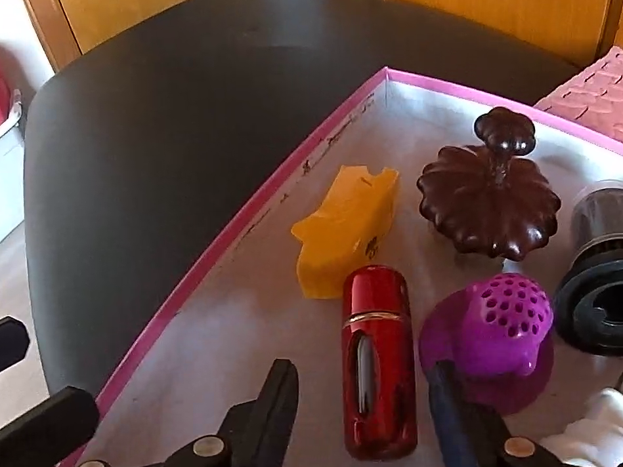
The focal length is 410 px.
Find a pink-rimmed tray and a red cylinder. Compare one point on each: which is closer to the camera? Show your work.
Pink-rimmed tray: pixel (188, 290), depth ≈ 15.0 cm
Red cylinder: pixel (377, 363), depth ≈ 12.5 cm
Depths: 12.5 < 15.0
Closer to the camera: red cylinder
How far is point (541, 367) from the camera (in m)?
0.146
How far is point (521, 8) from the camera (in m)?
0.386
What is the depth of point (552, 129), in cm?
19.3
